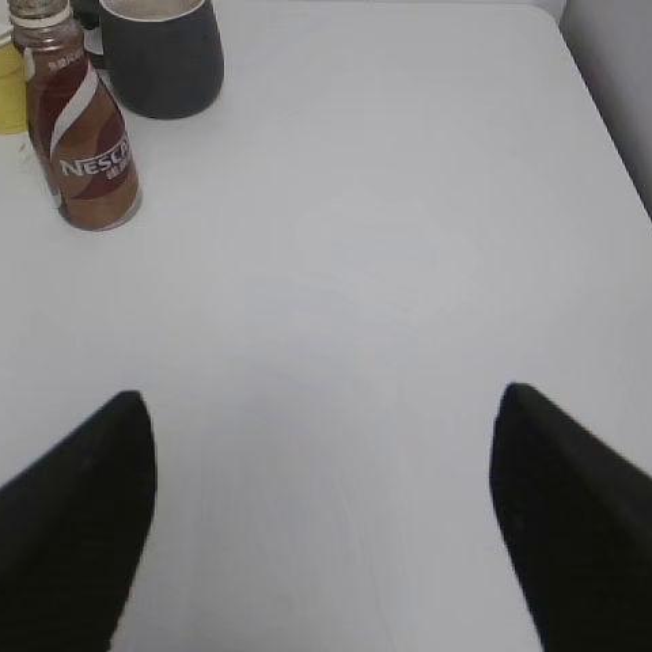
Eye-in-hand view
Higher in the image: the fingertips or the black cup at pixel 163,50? the black cup at pixel 163,50
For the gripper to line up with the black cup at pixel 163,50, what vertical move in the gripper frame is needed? 3.8 cm up
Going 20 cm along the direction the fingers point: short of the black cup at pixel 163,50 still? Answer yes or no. yes
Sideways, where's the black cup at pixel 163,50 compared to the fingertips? 10.9 cm to the left
